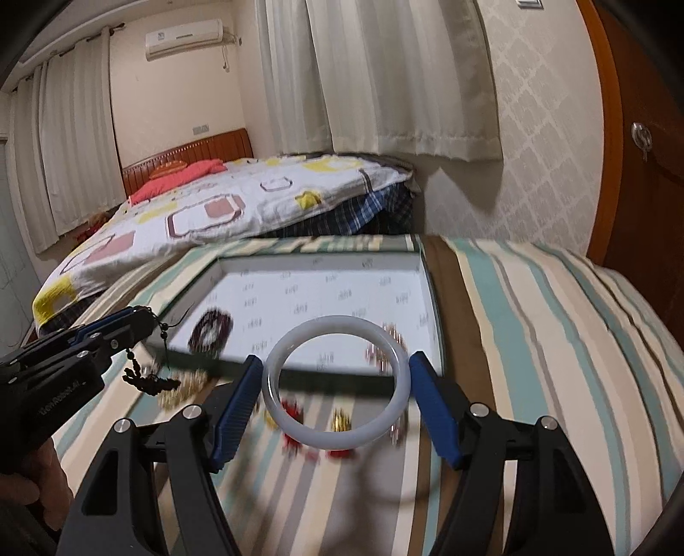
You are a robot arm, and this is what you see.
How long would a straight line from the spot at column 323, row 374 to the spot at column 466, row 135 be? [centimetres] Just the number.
77
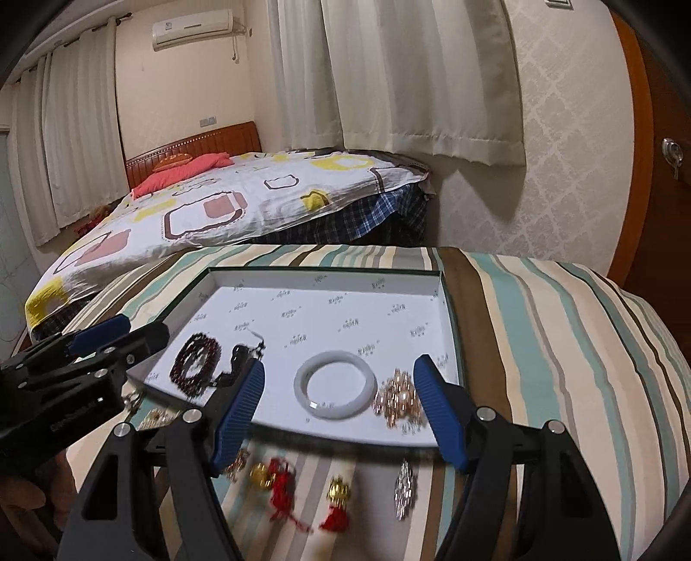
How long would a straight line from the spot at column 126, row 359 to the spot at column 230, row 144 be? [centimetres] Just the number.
275
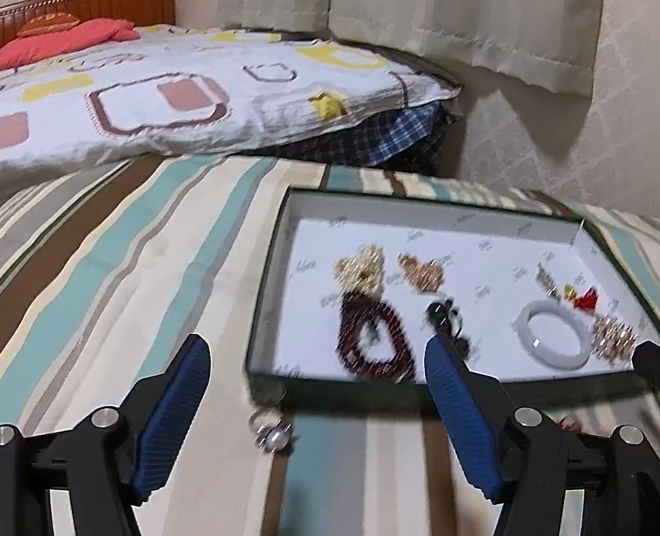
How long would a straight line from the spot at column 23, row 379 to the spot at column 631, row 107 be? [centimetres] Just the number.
111
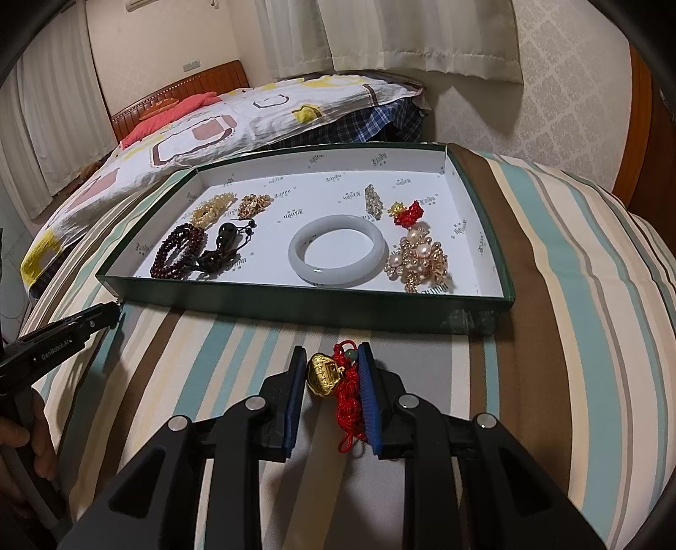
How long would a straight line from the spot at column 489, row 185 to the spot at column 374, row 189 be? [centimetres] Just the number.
13
